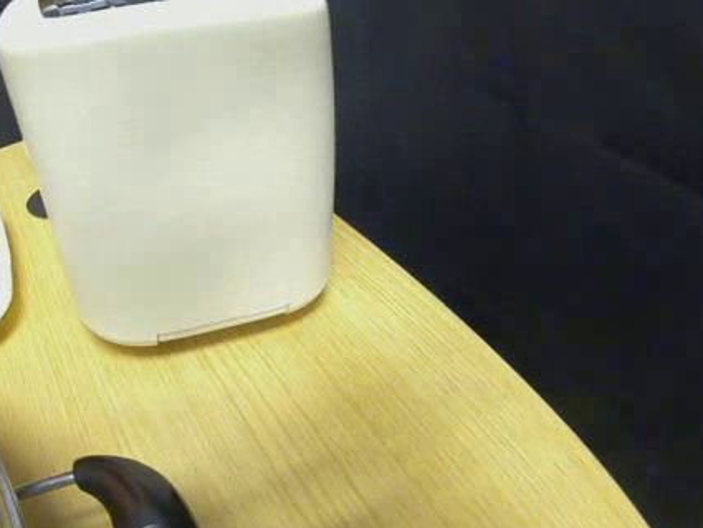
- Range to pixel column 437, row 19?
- It's roughly 24 in from the lens.
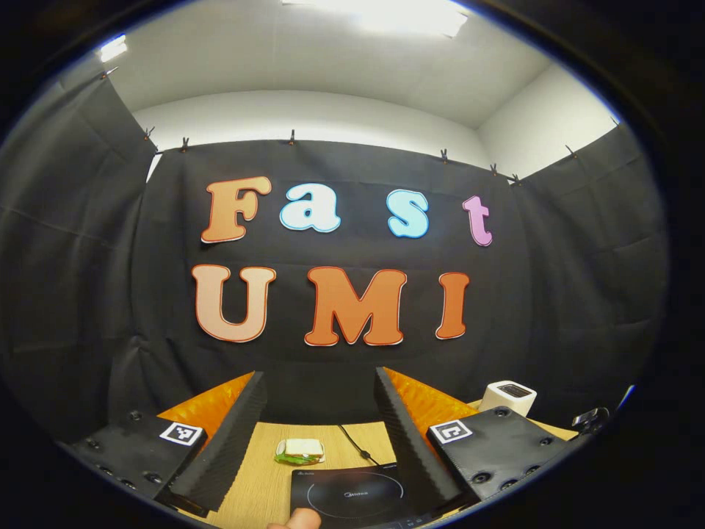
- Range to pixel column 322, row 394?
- It's roughly 29 in from the lens.
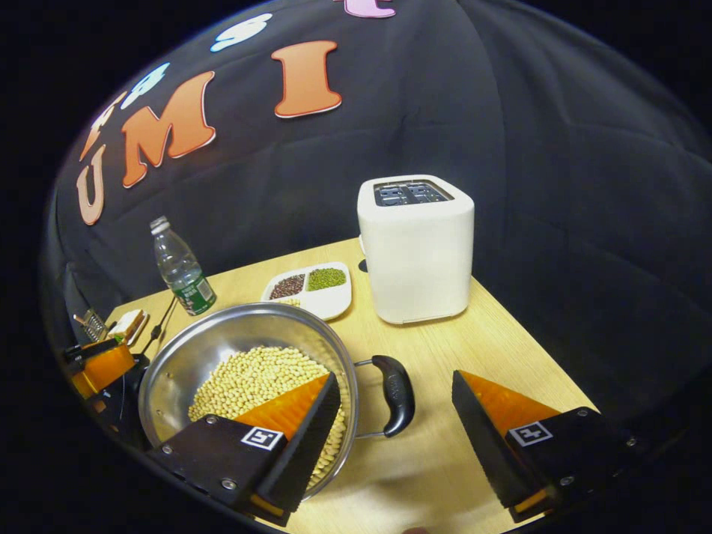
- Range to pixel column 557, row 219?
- It's roughly 18 in from the lens.
